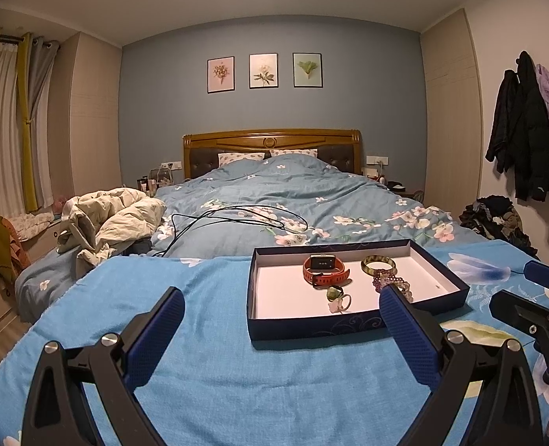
Depth-wise, the spot at pixel (154, 275) or the spot at pixel (228, 41): which comes first?
Answer:
The spot at pixel (154, 275).
is the camera less than 13cm away from the spot at pixel (324, 395)
(yes/no)
Answer:
No.
Between the spot at pixel (410, 134) and the spot at pixel (324, 395), what's the distance? (in cm)
Answer:
276cm.
camera to the spot at pixel (391, 154) distance pls
(in cm)
Answer:
233cm.
What distance is the spot at pixel (276, 244) from the camera at? (in cm)
Answer:
65cm.
